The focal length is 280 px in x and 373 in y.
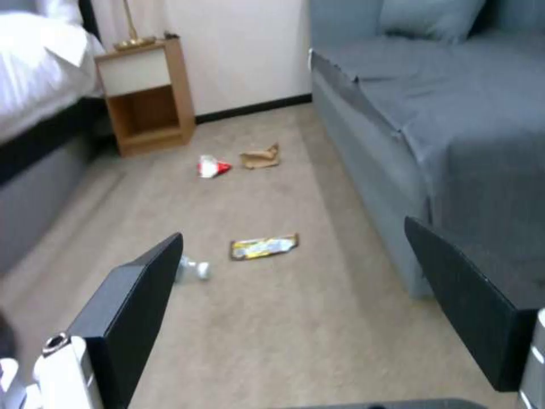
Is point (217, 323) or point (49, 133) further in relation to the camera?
point (49, 133)

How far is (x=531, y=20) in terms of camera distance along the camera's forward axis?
38.09 inches

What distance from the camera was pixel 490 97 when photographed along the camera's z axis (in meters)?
0.55

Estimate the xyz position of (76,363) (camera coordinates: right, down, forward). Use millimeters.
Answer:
(-44, 27, 62)

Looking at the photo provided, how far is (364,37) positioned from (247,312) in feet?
4.71

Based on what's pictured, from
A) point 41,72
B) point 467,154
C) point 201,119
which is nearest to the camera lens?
point 467,154

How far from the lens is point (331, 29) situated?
5.333ft

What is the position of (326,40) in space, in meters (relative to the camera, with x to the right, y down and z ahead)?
(0.311, -0.701, 1.642)

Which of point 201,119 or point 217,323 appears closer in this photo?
point 217,323

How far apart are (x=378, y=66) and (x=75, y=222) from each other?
1.23 m

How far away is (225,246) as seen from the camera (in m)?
0.88

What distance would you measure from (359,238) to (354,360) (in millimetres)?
317

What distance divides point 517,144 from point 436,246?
473mm

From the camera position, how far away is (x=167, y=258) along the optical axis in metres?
0.10

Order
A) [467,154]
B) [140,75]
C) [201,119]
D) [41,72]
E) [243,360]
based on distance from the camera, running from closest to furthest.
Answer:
[467,154] < [243,360] < [41,72] < [140,75] < [201,119]

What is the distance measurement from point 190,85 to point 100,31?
57.2 cm

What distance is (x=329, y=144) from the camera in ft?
4.46

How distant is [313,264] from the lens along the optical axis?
761 millimetres

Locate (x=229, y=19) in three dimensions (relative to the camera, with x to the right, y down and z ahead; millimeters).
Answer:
(-271, -845, 1743)

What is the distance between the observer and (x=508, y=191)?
457 mm

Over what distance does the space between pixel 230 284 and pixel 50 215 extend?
921 mm

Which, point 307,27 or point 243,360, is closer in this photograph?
point 243,360

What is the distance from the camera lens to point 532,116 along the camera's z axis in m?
0.46
